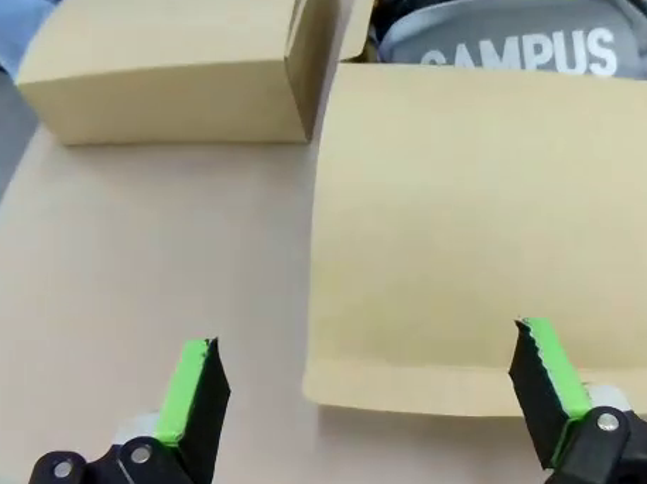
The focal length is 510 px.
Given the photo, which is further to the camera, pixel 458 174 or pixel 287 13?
pixel 287 13

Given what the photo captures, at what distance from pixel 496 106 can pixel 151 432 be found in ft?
0.800

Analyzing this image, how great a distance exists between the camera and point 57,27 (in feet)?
1.219

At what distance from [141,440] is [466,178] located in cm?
20.6

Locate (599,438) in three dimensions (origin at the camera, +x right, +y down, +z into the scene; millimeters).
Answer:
(52, 38, 84)

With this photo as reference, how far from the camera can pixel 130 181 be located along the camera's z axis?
1.297 ft

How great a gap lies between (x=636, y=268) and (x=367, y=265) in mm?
133

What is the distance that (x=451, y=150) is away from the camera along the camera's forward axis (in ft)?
0.861

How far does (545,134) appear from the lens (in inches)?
10.04

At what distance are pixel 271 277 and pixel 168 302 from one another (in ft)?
0.244

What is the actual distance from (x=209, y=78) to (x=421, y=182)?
0.168 metres

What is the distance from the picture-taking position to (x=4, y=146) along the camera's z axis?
72.57 inches

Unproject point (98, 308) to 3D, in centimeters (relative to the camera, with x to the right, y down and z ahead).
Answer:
(-16.3, 4.9, 34.5)

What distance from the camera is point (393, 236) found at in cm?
25.1

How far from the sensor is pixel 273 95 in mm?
341

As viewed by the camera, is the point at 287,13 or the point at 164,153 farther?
the point at 164,153

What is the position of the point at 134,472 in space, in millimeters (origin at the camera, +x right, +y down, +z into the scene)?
(-37, 45, 88)

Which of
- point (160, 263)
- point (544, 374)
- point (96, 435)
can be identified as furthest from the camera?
point (160, 263)

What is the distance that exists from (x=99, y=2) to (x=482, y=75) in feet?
1.060

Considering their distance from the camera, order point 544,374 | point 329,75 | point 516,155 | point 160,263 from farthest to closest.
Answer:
1. point 329,75
2. point 160,263
3. point 516,155
4. point 544,374

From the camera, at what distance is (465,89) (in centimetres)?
27.8

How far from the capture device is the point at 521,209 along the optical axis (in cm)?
24.2
